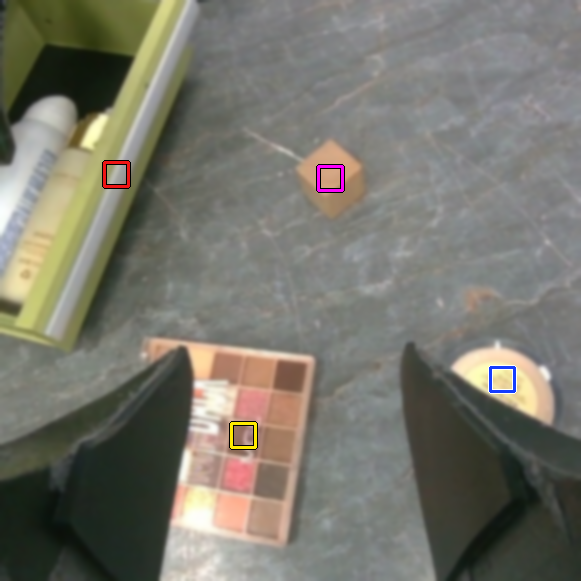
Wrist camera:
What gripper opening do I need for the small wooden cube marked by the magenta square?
I'd say 4 cm.
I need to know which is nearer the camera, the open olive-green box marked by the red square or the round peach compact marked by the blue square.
The round peach compact, I think.
